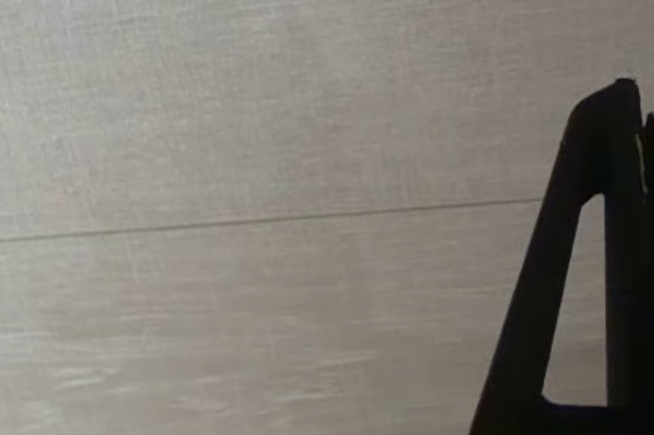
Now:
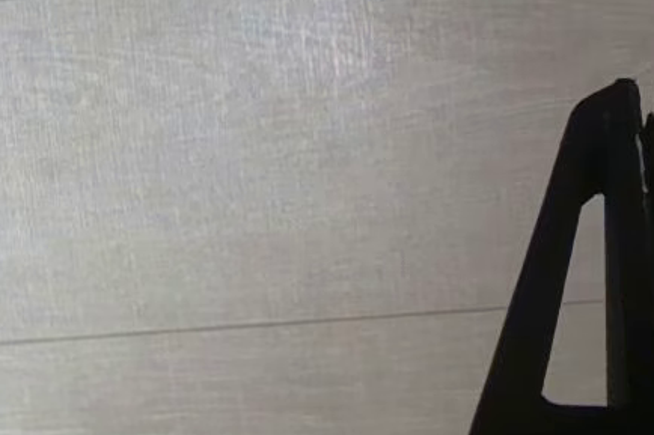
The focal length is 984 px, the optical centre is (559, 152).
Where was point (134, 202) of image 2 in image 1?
[71, 92]
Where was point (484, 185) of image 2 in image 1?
[473, 69]
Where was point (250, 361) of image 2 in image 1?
[221, 262]
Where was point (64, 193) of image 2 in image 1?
out of view
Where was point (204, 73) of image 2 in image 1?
out of view
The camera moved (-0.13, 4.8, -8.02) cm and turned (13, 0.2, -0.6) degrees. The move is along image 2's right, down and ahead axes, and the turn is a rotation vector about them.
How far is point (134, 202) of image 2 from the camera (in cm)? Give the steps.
Same point in image 1: (71, 92)
Lens distortion: small
Without the rotation = (71, 92) rotated by (-13, -0.2, 0.6) degrees = (61, 312)
Shift in y = 312 - 202 = 110 px
Pixels from centre = 312 - 152 = 160 px
Depth = (focal length * move down - pixels from centre * move ahead) / shift = (984 * 4.8 - 160 * (-8.02)) / 110 = (4723.2 - (-1283.2)) / 110 = 6006.4 / 110 = 54.6 cm
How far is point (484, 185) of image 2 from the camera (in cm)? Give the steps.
Same point in image 1: (473, 69)
Lens distortion: small
Without the rotation = (473, 69) rotated by (-13, -0.2, 0.6) degrees = (469, 292)
Shift in y = 292 - 185 = 107 px
Pixels from centre = 292 - 152 = 140 px
Depth = (focal length * move down - pixels from centre * move ahead) / shift = (984 * 4.8 - 140 * (-8.02)) / 107 = (4723.2 - (-1122.8)) / 107 = 5846 / 107 = 54.6 cm
